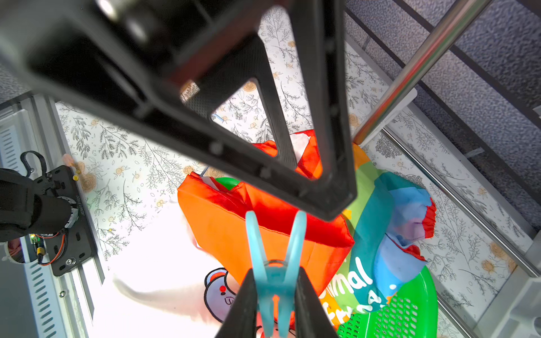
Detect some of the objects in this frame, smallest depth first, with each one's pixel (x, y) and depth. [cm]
metal rod: [460, 16]; 15.3 cm
white cloth: [156, 287]; 24.0 cm
colorful fabric bag: [389, 212]; 25.0 cm
green plastic basket: [412, 313]; 26.4 cm
metal rod: [456, 320]; 30.1 cm

